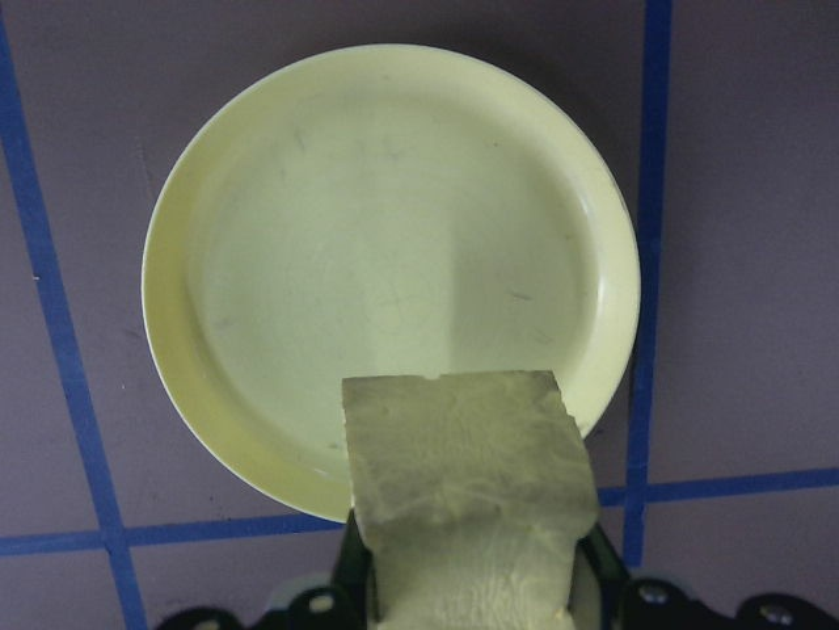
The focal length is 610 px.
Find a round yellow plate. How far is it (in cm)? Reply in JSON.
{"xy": [264, 263], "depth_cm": 23.5}
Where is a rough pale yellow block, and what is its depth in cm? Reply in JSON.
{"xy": [466, 487], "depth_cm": 13.7}
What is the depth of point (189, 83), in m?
0.215
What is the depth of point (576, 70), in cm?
22.1
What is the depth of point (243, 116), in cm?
21.1
